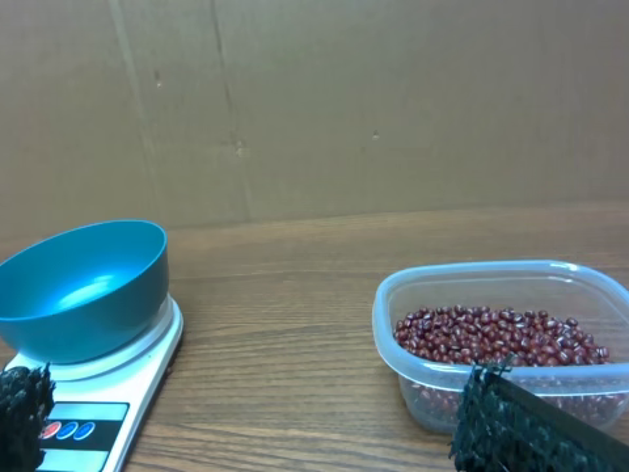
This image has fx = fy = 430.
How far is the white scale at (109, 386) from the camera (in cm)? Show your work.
True size ≈ 8.1 cm
Opposite edges: (62, 364), (150, 405)
Apparent size = √((150 - 62)² + (405 - 364)²) = 97 px
Distance from the camera = focal length × true size / apparent size = 430 × 8.1 / 97 = 35.9 cm
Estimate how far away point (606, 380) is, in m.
0.217
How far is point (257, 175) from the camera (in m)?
0.623
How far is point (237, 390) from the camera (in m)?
0.348
